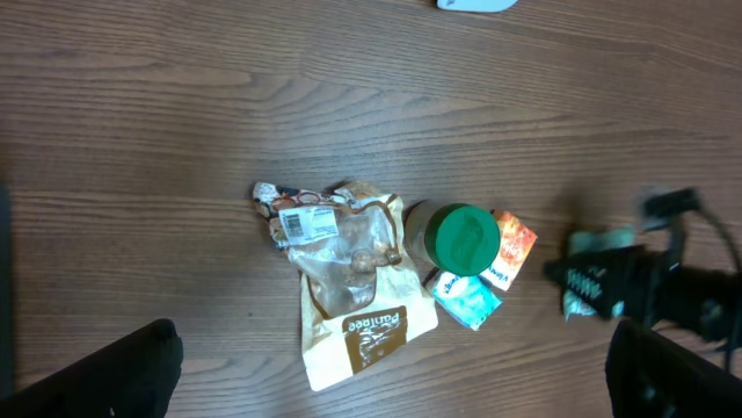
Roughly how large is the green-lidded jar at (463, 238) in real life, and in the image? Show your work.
Actual size ≈ 9.7 cm
Endpoints: (408, 219), (497, 251)
Apparent size = sqrt((497 - 408)^2 + (251 - 219)^2) = 95 px
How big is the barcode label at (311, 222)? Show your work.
Actual size ≈ 4.7 cm
Endpoints: (284, 229), (334, 218)
Apparent size = sqrt((334 - 284)^2 + (229 - 218)^2) = 51 px
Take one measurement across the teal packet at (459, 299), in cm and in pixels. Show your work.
Actual size ≈ 4.9 cm
Endpoints: (447, 312), (479, 280)
Apparent size = sqrt((479 - 447)^2 + (312 - 280)^2) = 45 px
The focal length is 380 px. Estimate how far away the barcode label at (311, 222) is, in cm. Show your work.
Distance = focal length * actual size / apparent size = 380 * 4.7 / 51 = 35.0 cm
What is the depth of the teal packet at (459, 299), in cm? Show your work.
Distance = focal length * actual size / apparent size = 380 * 4.9 / 45 = 41.4 cm
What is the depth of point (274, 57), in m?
0.37
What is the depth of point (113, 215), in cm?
34.5
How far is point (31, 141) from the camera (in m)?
0.32
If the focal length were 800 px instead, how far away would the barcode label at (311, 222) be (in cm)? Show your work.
Distance = focal length * actual size / apparent size = 800 * 4.7 / 51 = 73.7 cm
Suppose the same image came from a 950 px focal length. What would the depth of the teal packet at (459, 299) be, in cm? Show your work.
Distance = focal length * actual size / apparent size = 950 * 4.9 / 45 = 103.4 cm
